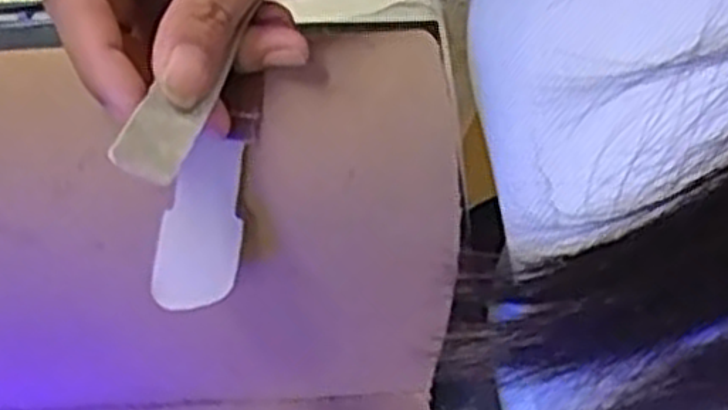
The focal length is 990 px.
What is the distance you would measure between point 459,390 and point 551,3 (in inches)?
6.70

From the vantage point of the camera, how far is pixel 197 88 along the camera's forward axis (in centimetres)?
28.3

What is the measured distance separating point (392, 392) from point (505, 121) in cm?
12.5

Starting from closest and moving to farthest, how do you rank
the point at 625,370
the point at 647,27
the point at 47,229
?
the point at 625,370 < the point at 647,27 < the point at 47,229

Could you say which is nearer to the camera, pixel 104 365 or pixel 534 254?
pixel 534 254

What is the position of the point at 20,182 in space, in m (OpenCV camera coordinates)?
(-0.107, -0.007, 0.304)

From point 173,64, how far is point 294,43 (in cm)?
4.2

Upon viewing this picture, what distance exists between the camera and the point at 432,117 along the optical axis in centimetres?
32.1

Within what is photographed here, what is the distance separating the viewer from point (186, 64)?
28.0 cm

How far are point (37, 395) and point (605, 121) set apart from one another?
23.0cm

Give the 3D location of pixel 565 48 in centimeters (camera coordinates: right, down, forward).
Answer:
(5.6, -4.4, 28.3)

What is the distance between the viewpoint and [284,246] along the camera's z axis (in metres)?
0.320

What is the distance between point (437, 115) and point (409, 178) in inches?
0.88

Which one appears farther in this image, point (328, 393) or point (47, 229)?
point (328, 393)

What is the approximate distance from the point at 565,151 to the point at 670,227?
2.18 inches

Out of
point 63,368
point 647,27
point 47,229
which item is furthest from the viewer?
point 63,368

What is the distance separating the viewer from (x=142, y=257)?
0.318 m

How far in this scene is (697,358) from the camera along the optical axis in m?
0.211

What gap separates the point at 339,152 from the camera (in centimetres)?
31.5

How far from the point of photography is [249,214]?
0.311 metres

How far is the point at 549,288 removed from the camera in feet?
0.842

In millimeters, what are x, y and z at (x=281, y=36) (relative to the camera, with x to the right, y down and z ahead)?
(-25, -52, 304)

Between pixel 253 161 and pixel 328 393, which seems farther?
pixel 328 393
